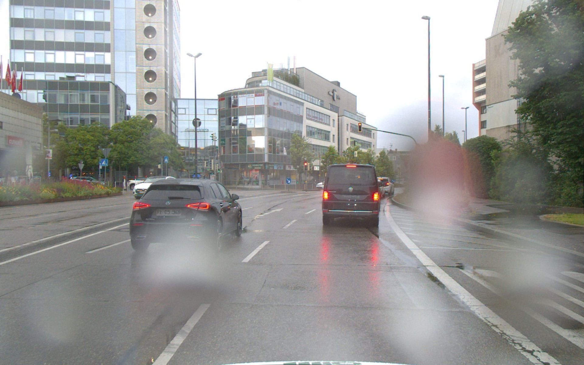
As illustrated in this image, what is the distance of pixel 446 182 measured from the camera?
73.6ft

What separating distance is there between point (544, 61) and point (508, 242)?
1304 cm

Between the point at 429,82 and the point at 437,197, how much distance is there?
1628 centimetres

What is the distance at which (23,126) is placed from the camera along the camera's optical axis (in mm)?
45273

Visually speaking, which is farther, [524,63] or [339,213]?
[524,63]

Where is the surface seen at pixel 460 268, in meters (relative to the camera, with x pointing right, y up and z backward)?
(2.79, -1.45, -8.40)

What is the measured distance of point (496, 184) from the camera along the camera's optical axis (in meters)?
30.4

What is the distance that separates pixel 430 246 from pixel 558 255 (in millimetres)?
2597

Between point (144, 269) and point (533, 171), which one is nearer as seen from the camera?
point (144, 269)

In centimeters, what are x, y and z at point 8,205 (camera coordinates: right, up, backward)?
(-1309, -112, -2229)

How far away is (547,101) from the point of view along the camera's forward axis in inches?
888

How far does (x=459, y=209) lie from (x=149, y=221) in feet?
46.9

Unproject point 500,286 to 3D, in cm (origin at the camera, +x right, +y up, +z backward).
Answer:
(295, -147, -710)

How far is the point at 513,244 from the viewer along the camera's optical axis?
463 inches

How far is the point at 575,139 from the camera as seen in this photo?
22.1 m

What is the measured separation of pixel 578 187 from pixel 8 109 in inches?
1684

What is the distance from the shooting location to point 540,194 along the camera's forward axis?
82.2 ft

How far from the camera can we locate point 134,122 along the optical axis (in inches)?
2992

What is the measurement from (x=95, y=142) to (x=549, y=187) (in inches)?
2617

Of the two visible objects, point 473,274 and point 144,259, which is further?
point 144,259

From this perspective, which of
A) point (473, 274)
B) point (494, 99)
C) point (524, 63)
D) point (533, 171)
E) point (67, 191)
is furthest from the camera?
point (494, 99)

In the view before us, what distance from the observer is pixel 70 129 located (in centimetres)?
7566

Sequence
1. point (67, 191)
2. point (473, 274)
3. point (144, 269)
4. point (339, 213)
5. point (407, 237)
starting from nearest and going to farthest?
point (473, 274), point (144, 269), point (407, 237), point (339, 213), point (67, 191)
